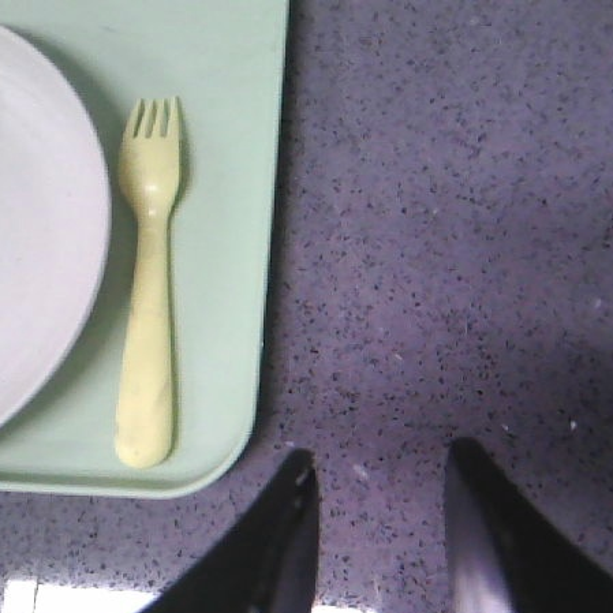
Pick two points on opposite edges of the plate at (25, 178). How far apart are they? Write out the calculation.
Physical span ~ 14.5 cm
Opposite edges: (27, 43), (27, 400)
Span in the image = 400 - 43 = 357 px
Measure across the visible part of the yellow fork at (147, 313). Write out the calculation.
Physical span ~ 15.5 cm
Opposite edges: (145, 467), (150, 101)
Span in the image = sqrt((150 - 145)**2 + (467 - 101)**2) = 366 px
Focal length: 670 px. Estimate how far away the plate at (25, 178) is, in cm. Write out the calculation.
Distance from the camera = focal length * physical span / span in the image = 670 * 14.5 / 357 = 27.2 cm
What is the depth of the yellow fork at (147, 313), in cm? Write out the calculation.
Distance from the camera = focal length * physical span / span in the image = 670 * 15.5 / 366 = 28.4 cm
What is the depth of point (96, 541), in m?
0.265
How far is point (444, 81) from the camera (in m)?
0.299
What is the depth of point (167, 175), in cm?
28.6
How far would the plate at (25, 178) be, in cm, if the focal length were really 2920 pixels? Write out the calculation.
Distance from the camera = focal length * physical span / span in the image = 2920 * 14.5 / 357 = 118.6 cm
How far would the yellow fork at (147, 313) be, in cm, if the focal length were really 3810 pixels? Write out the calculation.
Distance from the camera = focal length * physical span / span in the image = 3810 * 15.5 / 366 = 161.4 cm
